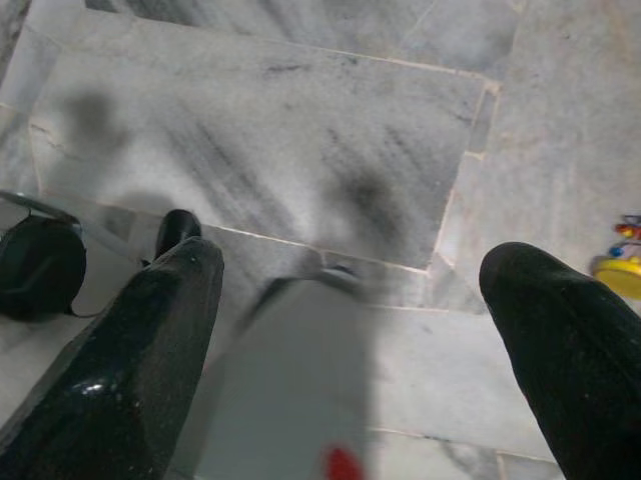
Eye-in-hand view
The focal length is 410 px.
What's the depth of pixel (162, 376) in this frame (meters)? 0.066 meters.
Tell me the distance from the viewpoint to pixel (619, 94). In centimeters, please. 62.7 centimeters.
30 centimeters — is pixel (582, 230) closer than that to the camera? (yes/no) No.
